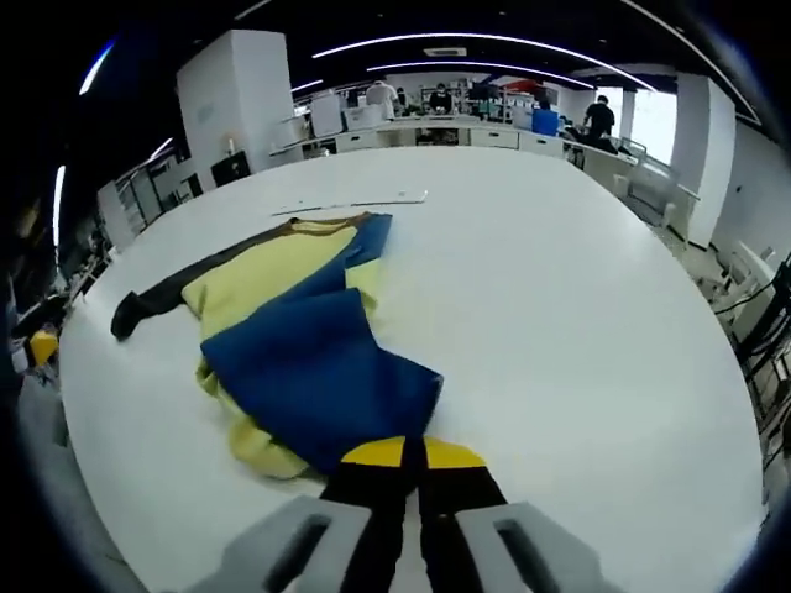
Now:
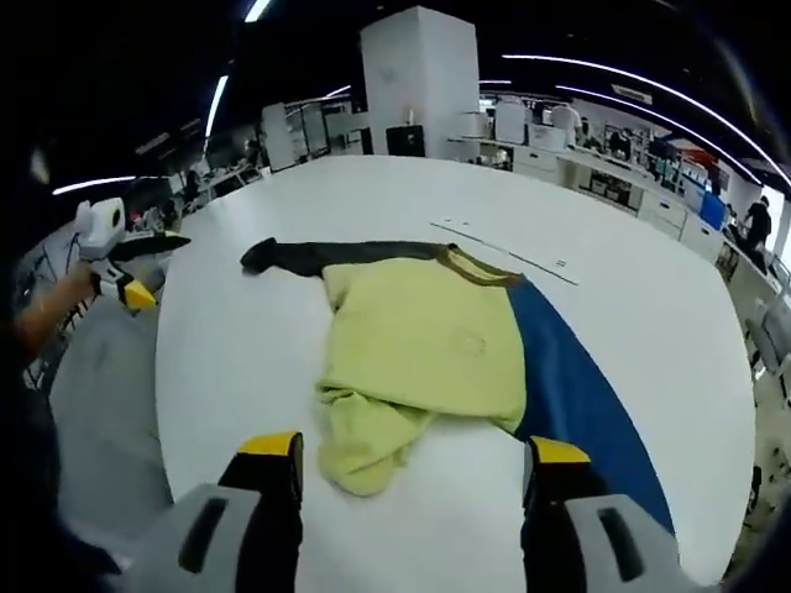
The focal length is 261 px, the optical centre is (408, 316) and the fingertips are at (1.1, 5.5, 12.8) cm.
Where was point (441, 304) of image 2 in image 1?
[296, 261]
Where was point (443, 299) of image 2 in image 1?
[296, 257]
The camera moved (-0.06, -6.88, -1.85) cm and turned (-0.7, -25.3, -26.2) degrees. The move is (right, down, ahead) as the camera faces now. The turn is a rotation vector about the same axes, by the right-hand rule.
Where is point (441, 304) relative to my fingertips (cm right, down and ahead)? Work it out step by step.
Match in image 1: (296, 261)
Lens distortion: too large to triangulate
Depth by eye: about 29.1 cm
Right of the camera = (x - centre x) * depth / focal length = (441 - 408) * 29.1 / 261 = 3.7 cm
Down from the camera = (y - centre y) * depth / focal length = (304 - 316) * 29.1 / 261 = -1.3 cm
From the fingertips = (right, down, depth) - fingertips = (3.7, -1.3, 29.1) - (1.1, 5.5, 12.8) = (2.6, -6.8, 16.3) cm
Is that point where the fingertips would close? no
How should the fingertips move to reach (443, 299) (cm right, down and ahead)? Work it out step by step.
Match in image 1: (296, 257)
Lens distortion: too large to triangulate
Depth by eye: about 29.5 cm
Right of the camera = (x - centre x) * depth / focal length = (443 - 408) * 29.5 / 261 = 4.0 cm
Down from the camera = (y - centre y) * depth / focal length = (299 - 316) * 29.5 / 261 = -1.9 cm
From the fingertips = (right, down, depth) - fingertips = (4.0, -1.9, 29.5) - (1.1, 5.5, 12.8) = (2.9, -7.4, 16.7) cm
Is that point where the fingertips would close? no
